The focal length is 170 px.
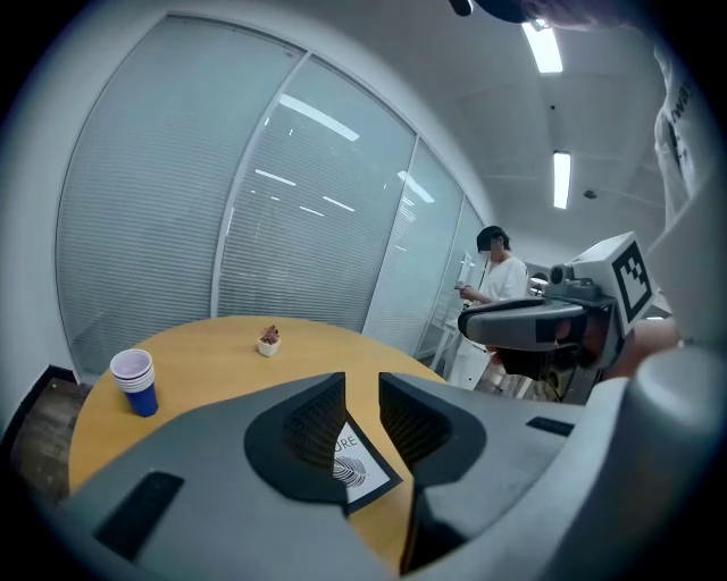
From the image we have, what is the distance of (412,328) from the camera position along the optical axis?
2.008 m

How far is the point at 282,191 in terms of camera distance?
82.0 centimetres

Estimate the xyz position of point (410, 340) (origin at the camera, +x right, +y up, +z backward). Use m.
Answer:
(0.602, -0.620, -2.064)

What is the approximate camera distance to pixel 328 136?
2.774 ft

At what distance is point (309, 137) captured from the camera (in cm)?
78.7

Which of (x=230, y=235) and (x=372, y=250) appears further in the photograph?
(x=372, y=250)

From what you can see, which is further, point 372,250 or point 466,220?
point 466,220

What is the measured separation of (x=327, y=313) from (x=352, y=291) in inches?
10.16

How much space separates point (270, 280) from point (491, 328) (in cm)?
104.8

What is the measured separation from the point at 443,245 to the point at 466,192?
0.920m

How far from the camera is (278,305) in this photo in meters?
1.009

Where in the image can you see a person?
(493, 283)

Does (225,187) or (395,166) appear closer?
(225,187)

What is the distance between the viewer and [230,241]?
0.742m

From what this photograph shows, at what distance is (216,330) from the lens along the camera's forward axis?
18.68 inches

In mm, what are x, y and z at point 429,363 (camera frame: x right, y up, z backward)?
(1017, -1091, -2387)

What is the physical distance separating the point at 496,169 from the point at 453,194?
1.761 metres

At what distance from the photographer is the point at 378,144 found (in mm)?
1052
